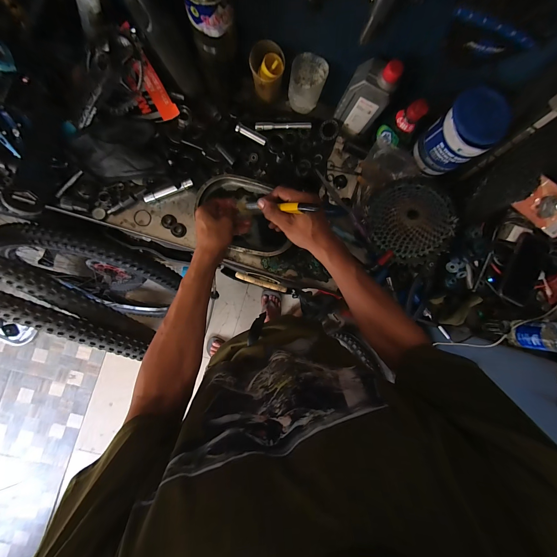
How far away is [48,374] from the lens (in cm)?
130.0

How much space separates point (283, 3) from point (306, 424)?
2.381 feet

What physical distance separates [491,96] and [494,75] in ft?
0.098

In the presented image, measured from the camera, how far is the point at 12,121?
0.437m

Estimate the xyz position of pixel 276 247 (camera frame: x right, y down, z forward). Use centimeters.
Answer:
(-0.4, -7.0, 58.1)

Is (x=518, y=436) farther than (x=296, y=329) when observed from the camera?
No

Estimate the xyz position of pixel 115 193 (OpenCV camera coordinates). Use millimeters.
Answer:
(-345, -179, 546)

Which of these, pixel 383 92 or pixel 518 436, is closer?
pixel 518 436

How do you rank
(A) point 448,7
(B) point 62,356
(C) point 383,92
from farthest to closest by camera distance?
(B) point 62,356, (C) point 383,92, (A) point 448,7

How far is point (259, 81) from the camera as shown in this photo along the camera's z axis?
513 mm

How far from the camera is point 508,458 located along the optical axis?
185mm

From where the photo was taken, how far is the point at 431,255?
568mm

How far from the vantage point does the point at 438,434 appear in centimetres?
21.0

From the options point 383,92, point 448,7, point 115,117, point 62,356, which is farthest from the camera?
point 62,356

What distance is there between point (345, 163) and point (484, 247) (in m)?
0.363

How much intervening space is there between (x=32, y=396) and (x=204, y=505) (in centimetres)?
168.5

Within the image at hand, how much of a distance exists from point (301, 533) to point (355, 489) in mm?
44

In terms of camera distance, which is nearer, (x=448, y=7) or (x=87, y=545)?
(x=87, y=545)

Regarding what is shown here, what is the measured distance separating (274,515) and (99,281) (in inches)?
44.31

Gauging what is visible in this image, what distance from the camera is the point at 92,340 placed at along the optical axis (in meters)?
0.730

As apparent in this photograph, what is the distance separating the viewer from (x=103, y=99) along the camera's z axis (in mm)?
507

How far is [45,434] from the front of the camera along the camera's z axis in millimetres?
1280

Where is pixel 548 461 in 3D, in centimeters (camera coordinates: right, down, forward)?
(19.1, 13.0, 18.3)
